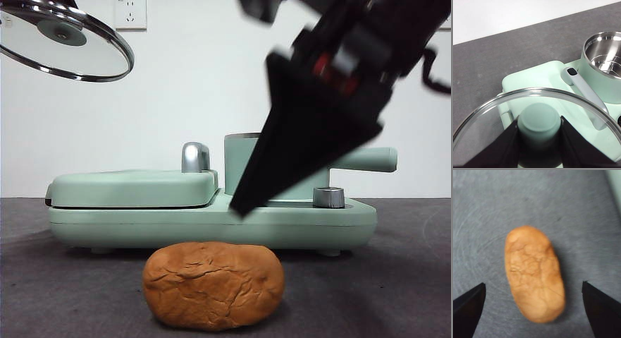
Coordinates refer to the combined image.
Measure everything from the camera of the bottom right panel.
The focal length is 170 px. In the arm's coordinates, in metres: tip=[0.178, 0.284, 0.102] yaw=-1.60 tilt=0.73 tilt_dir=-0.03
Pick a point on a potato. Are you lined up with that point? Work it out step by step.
Potato: pixel (534, 274)
Spot straight below the gripper: (534, 292)
Error right in the image ~ 0.000 m
Error up in the image ~ 0.016 m
Image right, in the arm's axes = (cos(yaw), sin(yaw)) = (cos(-1.60), sin(-1.60)) = (-0.029, -1.000)
Image up, in the arm's axes = (-sin(yaw), cos(yaw)) = (1.000, -0.029)
Move = error right * image right + error up * image up = 0.000 * (-0.029, -1.000) + 0.016 * (1.000, -0.029) = (0.016, 0.000) m
New position = tip + move = (0.178, 0.284) + (0.016, 0.000) = (0.194, 0.284) m
Length of the move = sqrt(0.016**2 + 0.000**2) = 0.016 m
Lined up (within 0.02 m)? 0.016 < 0.02, so yes
